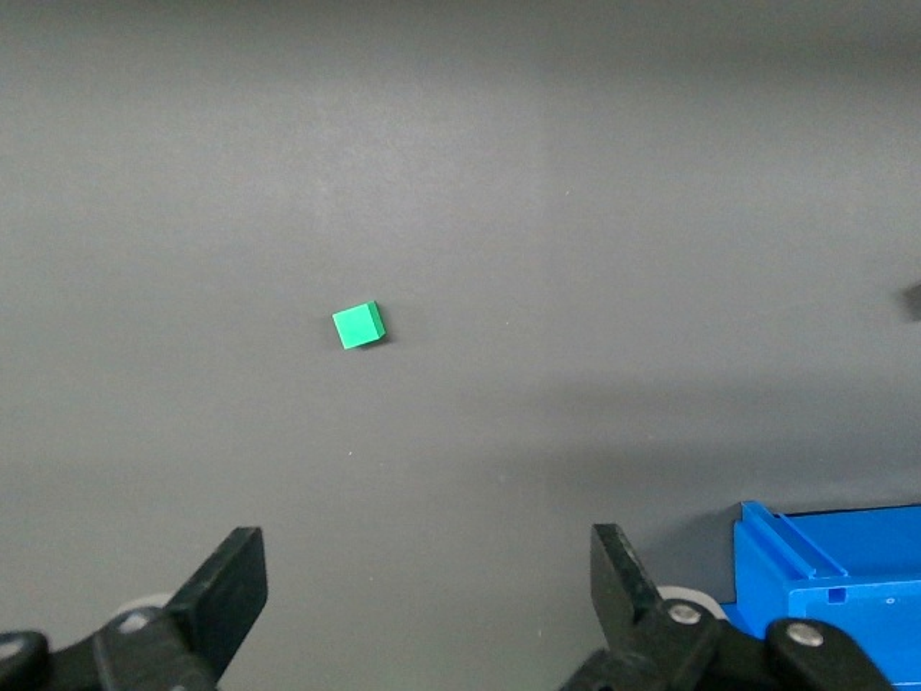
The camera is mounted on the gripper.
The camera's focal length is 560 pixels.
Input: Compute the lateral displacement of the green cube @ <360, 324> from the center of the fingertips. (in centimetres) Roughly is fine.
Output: left: 9 centimetres
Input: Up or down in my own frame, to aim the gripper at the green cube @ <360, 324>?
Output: up
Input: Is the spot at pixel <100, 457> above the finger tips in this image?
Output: yes
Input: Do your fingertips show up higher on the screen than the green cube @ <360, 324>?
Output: no
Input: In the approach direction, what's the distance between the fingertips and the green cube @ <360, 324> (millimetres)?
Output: around 367 millimetres
